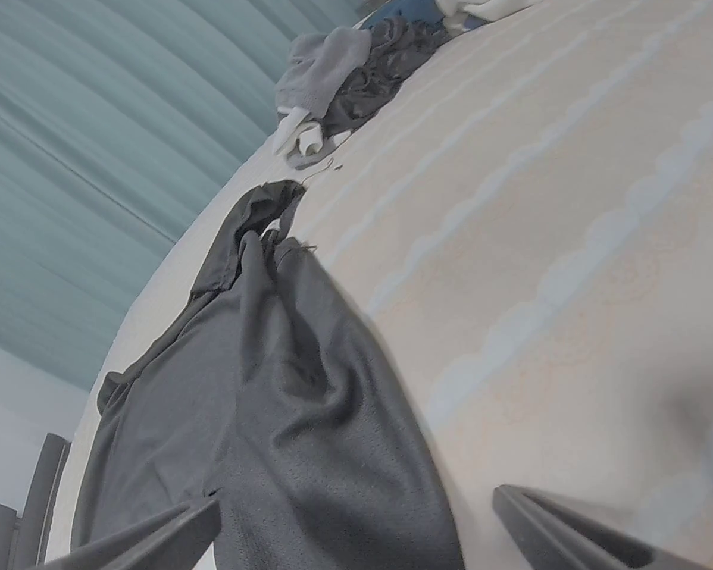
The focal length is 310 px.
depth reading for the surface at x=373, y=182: 265 mm
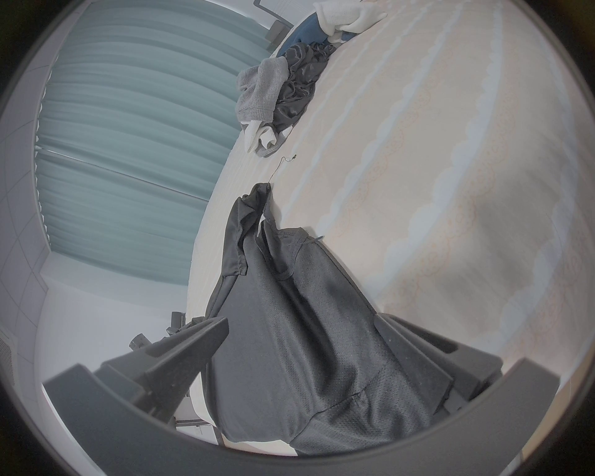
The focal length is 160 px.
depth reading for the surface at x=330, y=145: 180 mm
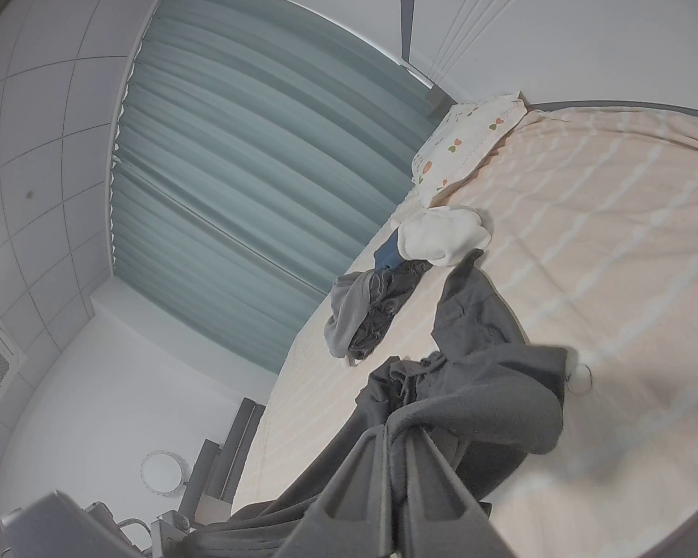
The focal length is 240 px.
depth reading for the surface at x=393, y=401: 328 mm
